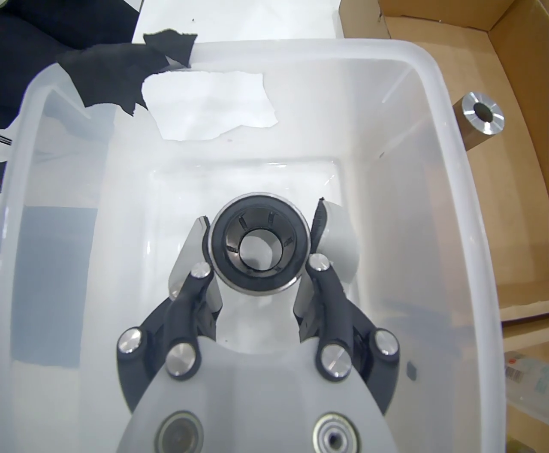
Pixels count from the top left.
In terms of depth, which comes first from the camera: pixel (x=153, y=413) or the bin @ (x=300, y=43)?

pixel (x=153, y=413)

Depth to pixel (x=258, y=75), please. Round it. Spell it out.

ten centimetres

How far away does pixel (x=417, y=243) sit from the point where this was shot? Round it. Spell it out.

ten centimetres

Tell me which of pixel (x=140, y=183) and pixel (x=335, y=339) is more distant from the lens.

pixel (x=140, y=183)

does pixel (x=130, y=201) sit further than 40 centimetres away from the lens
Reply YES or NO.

NO

